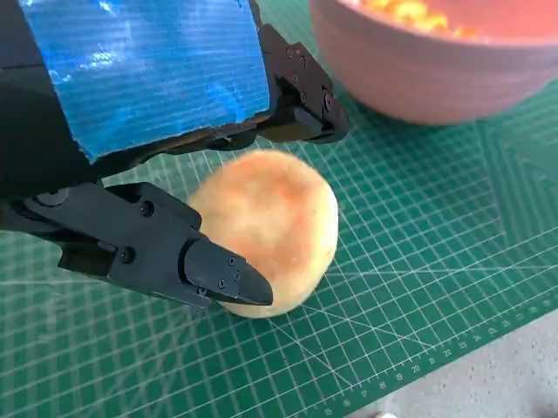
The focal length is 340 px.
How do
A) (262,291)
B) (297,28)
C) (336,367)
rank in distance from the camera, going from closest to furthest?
(262,291)
(336,367)
(297,28)

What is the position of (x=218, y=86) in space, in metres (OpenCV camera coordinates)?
(-0.012, -0.025, 0.067)

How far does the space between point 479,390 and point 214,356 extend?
129 mm

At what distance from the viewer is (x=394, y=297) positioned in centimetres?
18.6

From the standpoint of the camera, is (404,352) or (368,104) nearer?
(404,352)

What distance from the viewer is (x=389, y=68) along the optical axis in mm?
185

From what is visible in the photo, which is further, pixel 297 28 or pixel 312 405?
pixel 297 28

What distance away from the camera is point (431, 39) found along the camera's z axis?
15.9 centimetres

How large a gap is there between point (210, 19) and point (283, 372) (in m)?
0.152

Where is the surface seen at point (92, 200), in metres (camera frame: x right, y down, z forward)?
(-0.040, -0.002, 0.073)

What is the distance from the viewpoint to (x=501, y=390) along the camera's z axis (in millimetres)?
163

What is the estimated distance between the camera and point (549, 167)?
24.2 centimetres

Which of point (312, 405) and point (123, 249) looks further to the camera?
point (312, 405)

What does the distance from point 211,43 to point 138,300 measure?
0.153 meters

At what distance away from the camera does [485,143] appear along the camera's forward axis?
0.834ft

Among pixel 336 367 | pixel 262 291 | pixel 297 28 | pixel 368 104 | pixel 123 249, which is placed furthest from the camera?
pixel 297 28

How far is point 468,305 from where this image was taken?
0.185 m

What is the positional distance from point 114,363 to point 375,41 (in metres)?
0.209

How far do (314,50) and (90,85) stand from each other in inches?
11.60

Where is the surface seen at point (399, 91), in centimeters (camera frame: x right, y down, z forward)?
(7.0, -6.9, 19.6)

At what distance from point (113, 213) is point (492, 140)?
27.3cm

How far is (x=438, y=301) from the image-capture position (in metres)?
0.186

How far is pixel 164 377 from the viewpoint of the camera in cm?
16.1
